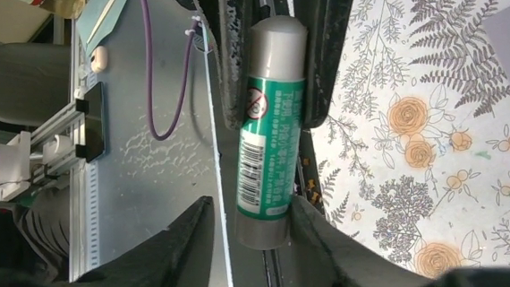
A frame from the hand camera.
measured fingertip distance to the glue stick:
1.6 inches
